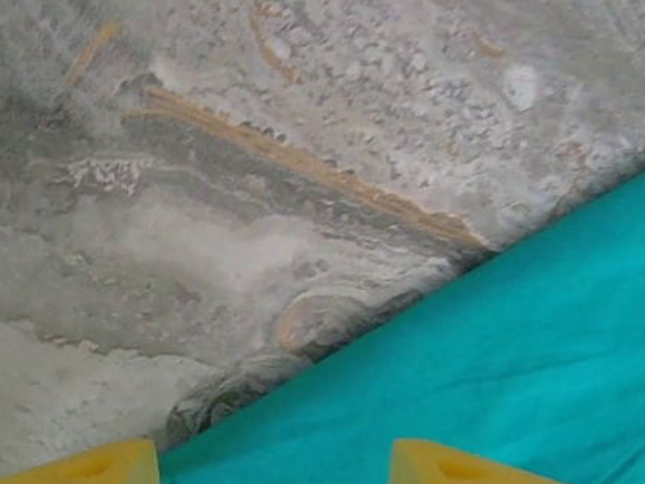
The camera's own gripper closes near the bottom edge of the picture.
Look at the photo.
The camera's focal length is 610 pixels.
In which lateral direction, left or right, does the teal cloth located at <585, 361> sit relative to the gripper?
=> Should be right.
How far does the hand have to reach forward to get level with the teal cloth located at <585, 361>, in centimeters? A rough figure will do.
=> 5 cm.
